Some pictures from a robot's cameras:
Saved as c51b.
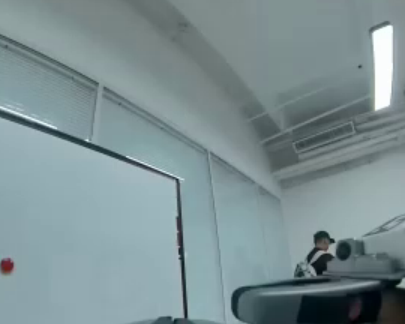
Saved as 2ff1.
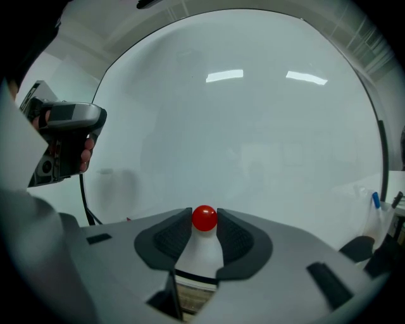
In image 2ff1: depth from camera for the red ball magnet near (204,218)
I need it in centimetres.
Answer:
about 10.2 cm
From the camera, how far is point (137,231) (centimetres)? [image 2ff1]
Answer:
about 4.8 cm
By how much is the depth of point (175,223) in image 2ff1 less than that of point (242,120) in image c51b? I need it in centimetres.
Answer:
348.1 cm
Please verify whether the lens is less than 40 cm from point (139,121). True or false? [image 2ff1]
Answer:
true
